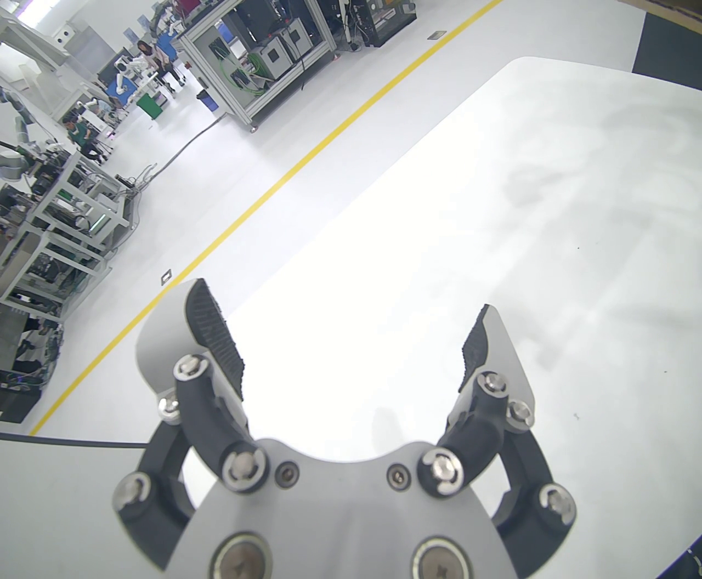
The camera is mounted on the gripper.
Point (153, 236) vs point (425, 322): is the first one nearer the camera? no
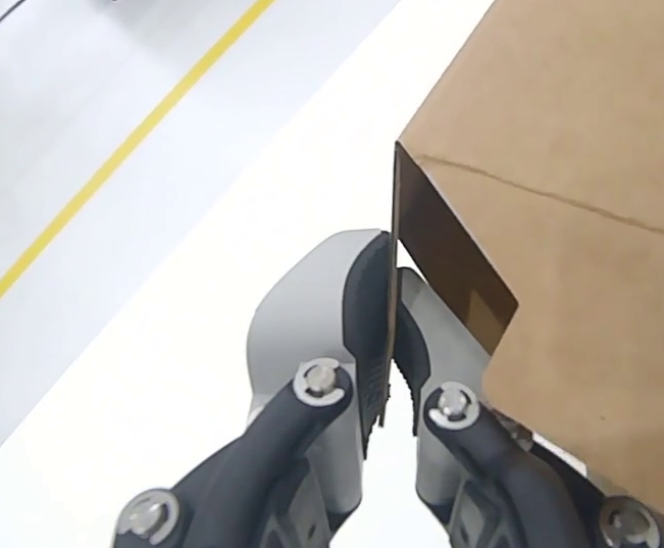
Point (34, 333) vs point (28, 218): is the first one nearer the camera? yes
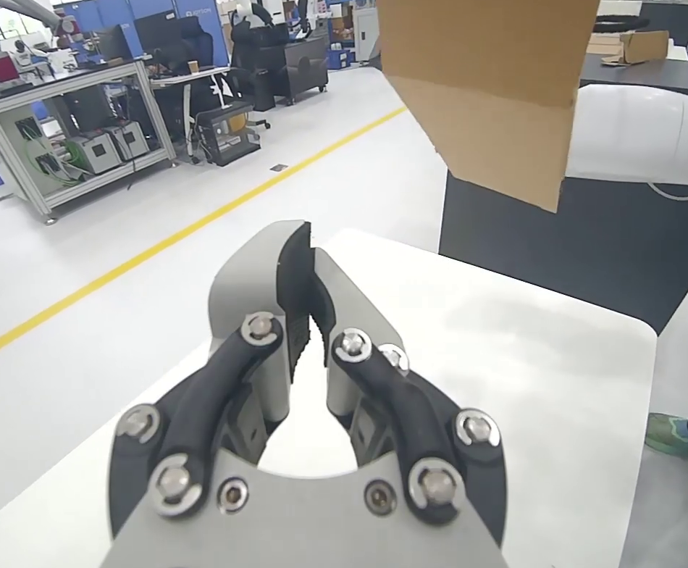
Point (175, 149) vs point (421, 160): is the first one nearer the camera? no
